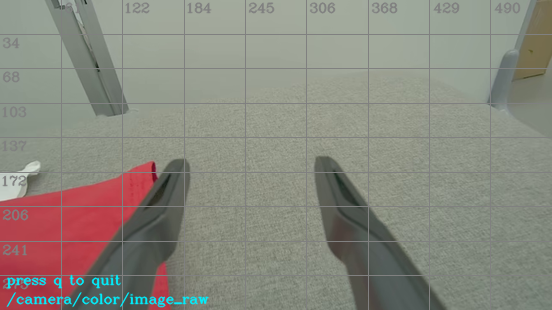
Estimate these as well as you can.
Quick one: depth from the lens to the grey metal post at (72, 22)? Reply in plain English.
The camera is 542 mm from the grey metal post at (72, 22).
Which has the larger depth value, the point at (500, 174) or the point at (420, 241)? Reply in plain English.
That's the point at (500, 174).
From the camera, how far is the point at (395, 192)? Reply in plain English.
Close to 246 mm.
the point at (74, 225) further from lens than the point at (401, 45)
No
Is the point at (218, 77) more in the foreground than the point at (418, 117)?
No
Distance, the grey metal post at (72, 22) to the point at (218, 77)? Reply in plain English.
302 mm
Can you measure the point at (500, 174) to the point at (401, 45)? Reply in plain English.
Close to 559 mm.
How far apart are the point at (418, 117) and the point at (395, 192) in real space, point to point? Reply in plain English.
I get 125 mm.
